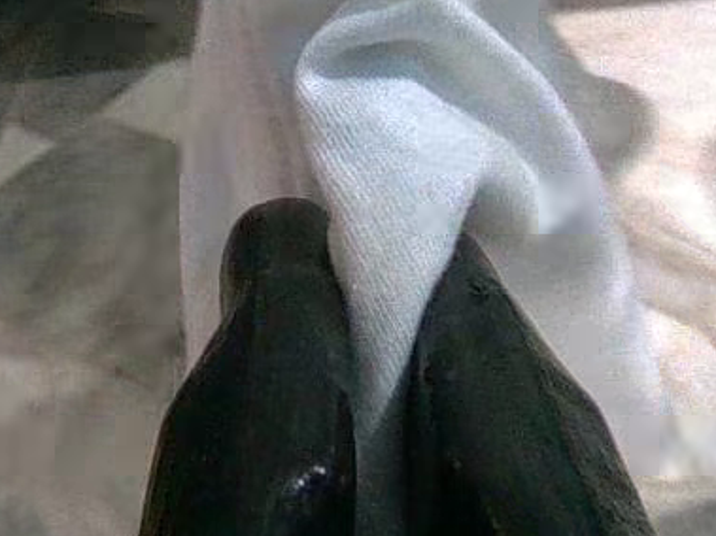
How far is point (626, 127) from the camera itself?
0.811 m

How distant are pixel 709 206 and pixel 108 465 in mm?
649

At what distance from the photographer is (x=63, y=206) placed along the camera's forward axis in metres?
0.877

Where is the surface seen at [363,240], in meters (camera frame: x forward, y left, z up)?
(0.069, 0.000, 0.003)

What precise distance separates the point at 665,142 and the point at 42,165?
71.4 cm

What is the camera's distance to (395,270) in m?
0.069

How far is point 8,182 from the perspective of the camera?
0.905 meters

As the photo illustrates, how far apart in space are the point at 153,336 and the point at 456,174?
2.510 feet

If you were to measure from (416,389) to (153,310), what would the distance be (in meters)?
0.781

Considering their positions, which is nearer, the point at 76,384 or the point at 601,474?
the point at 601,474

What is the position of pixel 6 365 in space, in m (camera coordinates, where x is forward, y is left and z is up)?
(0.819, 0.388, -0.108)

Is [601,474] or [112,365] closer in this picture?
[601,474]

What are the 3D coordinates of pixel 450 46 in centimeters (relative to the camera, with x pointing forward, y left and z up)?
(8.9, -1.1, 2.6)

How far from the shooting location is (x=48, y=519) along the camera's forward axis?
2.500 ft

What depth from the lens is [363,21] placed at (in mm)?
81

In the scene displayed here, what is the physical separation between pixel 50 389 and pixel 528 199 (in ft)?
2.608

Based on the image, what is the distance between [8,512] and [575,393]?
2.738 feet

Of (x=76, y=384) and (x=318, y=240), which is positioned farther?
(x=76, y=384)

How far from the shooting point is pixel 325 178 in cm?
7.4

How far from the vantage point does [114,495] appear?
2.494 ft

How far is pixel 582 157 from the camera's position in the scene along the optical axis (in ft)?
0.382
